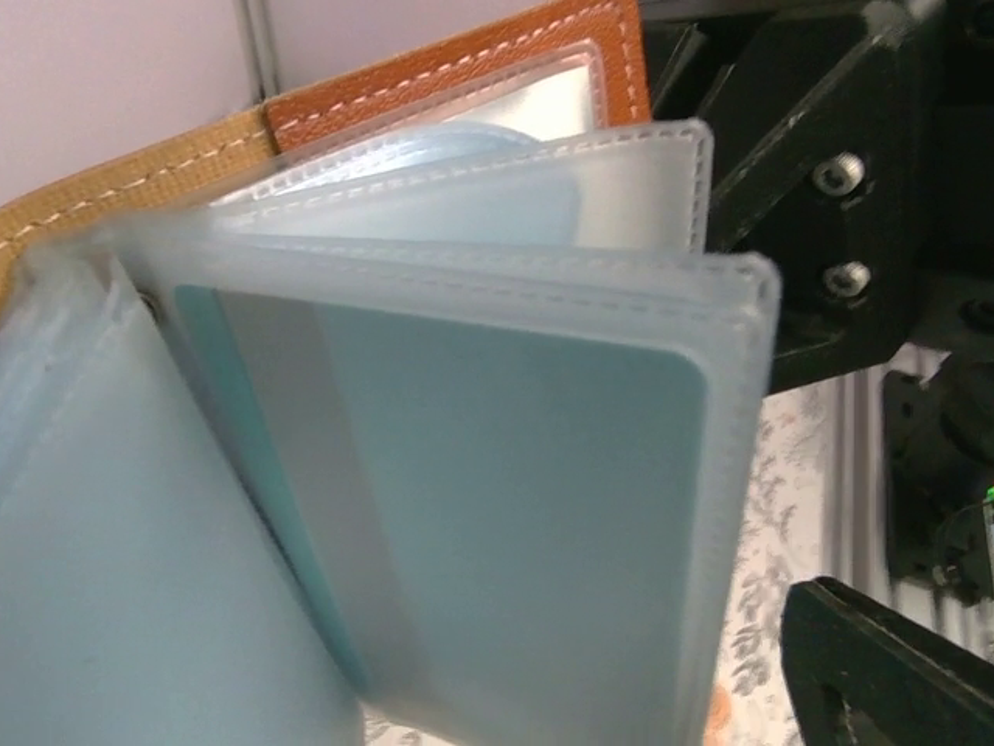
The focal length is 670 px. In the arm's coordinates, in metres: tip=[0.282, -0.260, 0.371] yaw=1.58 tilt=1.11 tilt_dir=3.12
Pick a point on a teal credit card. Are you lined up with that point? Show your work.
Teal credit card: at (505, 468)
Where the gripper would land if it went straight down: (480, 614)
Offset right in the picture ~ 0.001 m
Offset up in the picture ~ 0.003 m
Picture right, in the arm's axes = (cos(yaw), sin(yaw)) = (cos(1.58), sin(1.58)) = (-0.009, 1.000)
Picture up, in the arm's axes = (-sin(yaw), cos(yaw)) = (-1.000, -0.009)
Move = offset right * picture right + offset up * picture up = 0.001 * (-0.009, 1.000) + 0.003 * (-1.000, -0.009) = (-0.003, 0.001) m
Goal = tip + move = (0.282, -0.260) + (-0.003, 0.001) = (0.279, -0.259) m
Distance to move = sqrt((-0.003)**2 + 0.001**2) = 0.003 m
Lined up (within 0.02 m)? 0.003 < 0.02, so yes
